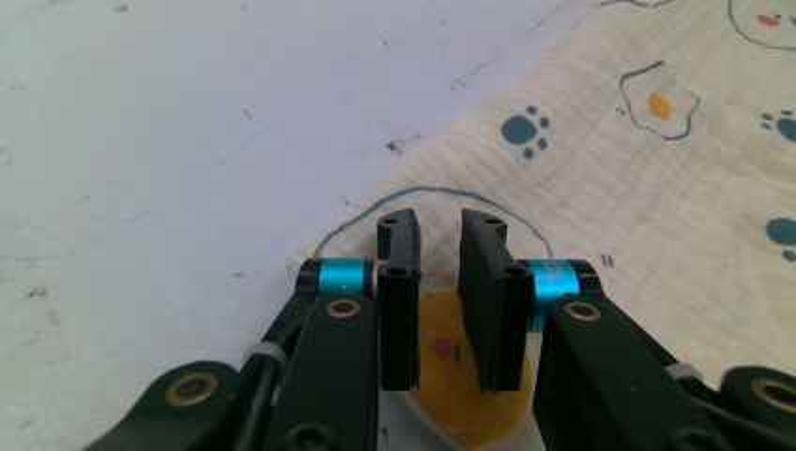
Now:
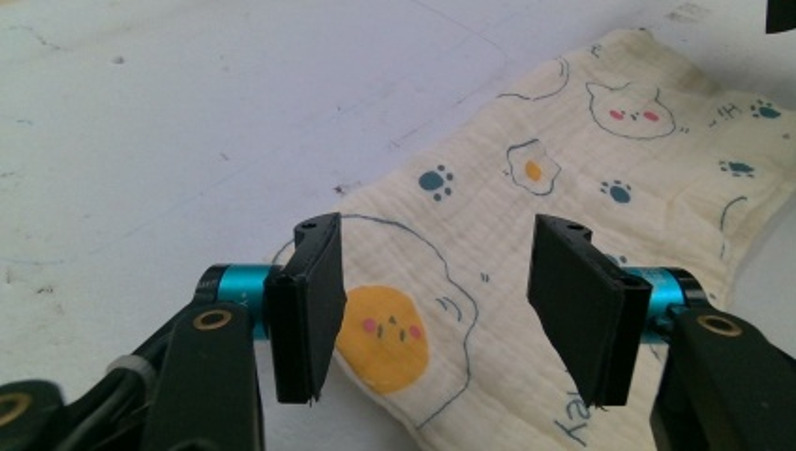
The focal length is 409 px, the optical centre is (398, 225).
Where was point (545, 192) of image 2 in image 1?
[680, 135]
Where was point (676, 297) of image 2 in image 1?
on the gripper
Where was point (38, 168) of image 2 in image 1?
[32, 141]
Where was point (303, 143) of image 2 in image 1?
[343, 90]
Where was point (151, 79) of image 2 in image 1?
[159, 27]
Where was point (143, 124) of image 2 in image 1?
[151, 81]
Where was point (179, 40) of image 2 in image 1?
out of view
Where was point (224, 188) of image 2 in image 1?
[248, 154]
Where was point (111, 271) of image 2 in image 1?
[114, 266]
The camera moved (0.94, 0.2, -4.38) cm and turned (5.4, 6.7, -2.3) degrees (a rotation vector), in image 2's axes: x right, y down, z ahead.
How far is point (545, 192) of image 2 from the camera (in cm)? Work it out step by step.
Same point in image 1: (680, 135)
Lens distortion: small
With the camera's turn undone = (680, 135) rotated by (-5.4, -6.7, 2.3) degrees = (613, 189)
Parallax in x = 613 - 545 = 68 px
Pixels from centre = 613 - 398 = 215 px
Depth = (focal length * move right - pixels from centre * move ahead) / parallax = (409 * 0.94 - 215 * (-4.38)) / 68 = (384.46 - (-941.7)) / 68 = 1326.16 / 68 = 19.5 cm
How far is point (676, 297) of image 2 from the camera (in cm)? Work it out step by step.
Same point in image 1: it moves with the camera, so can't triangulate
Depth by eye: about 7.5 cm
